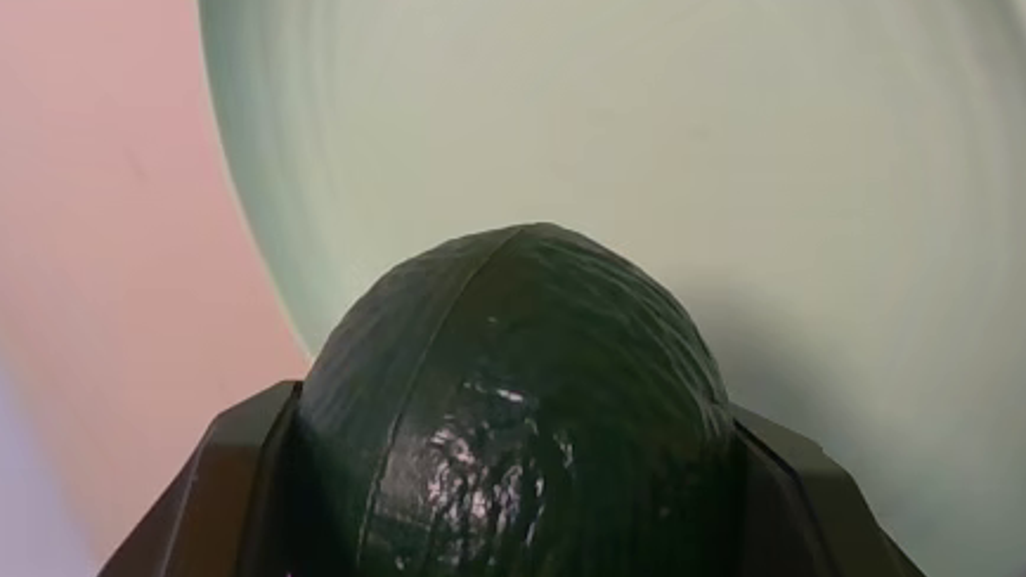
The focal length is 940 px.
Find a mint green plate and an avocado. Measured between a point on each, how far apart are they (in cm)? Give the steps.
Mint green plate: at (743, 41), depth: about 13.8 cm
Avocado: at (516, 483), depth: about 9.5 cm
Gap in the image plane: about 7.1 cm
Depth gap = 13.8 - 9.5 = 4.3 cm
Straight-line distance = sqrt(gap in the image plane^2 + depth gap^2) = sqrt(7.1^2 + 4.3^2) = 8.3 cm
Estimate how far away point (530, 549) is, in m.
0.095
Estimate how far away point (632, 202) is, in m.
0.171
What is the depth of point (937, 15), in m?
0.116
